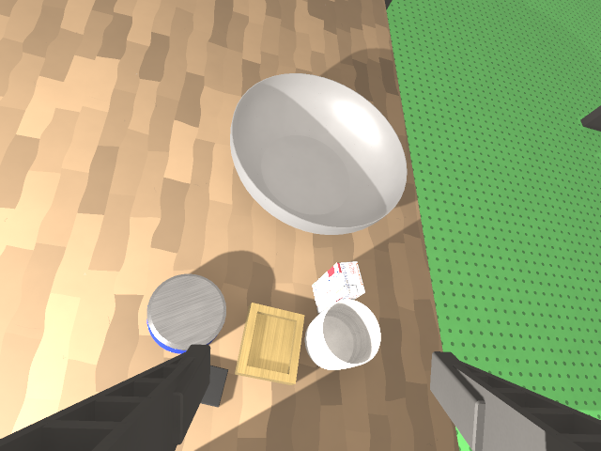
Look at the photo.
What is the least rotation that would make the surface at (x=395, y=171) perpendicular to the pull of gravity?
75°.
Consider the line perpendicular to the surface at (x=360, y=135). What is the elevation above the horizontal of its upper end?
43°.
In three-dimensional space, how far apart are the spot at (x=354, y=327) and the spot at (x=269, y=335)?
11.2cm.
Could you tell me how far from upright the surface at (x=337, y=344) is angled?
90°.
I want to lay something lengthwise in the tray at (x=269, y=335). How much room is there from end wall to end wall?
6.4cm.
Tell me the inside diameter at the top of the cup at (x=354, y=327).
7.1cm.
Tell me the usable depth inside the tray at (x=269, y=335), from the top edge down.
0.8cm.
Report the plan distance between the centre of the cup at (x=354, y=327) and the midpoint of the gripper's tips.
17.3cm.
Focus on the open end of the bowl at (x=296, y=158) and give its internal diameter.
25.5cm.
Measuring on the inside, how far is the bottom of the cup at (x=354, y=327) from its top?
6.3cm.
